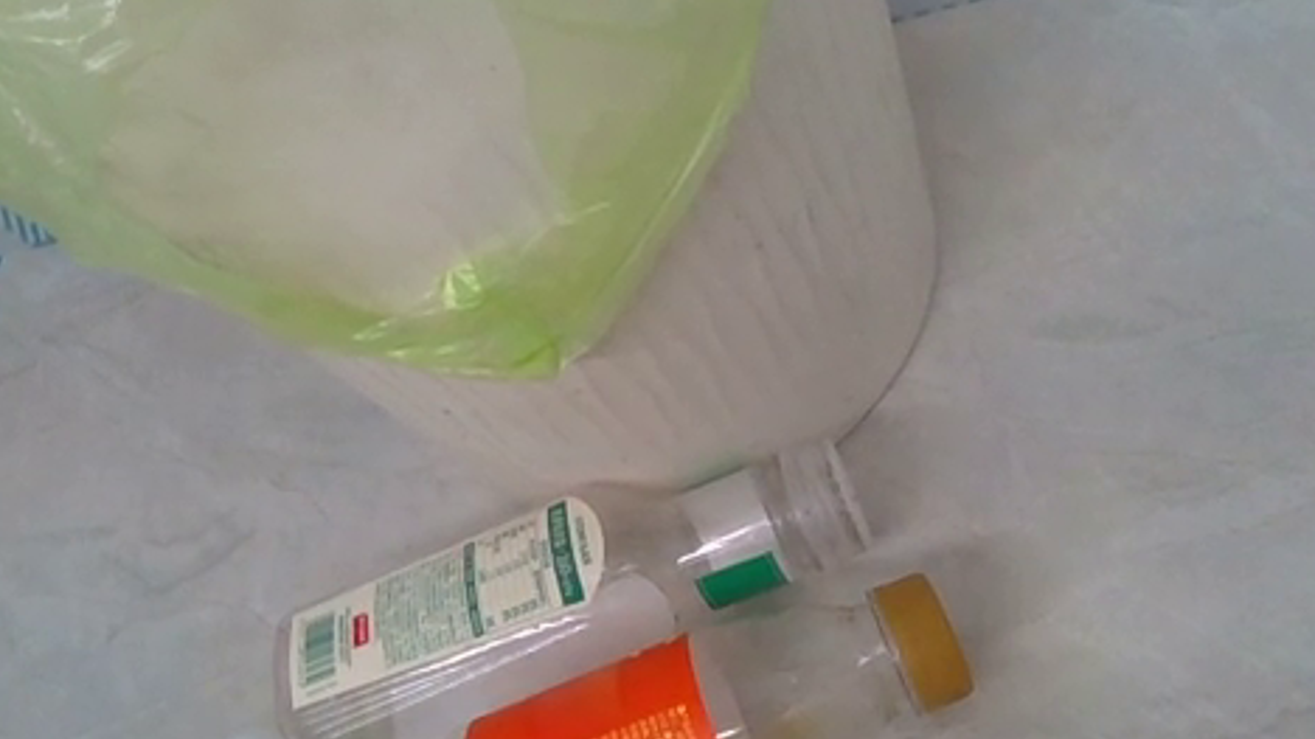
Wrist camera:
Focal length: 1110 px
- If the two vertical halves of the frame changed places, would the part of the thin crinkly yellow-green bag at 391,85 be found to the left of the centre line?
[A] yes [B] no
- B
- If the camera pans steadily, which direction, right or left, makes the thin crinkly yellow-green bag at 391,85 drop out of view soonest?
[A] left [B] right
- B
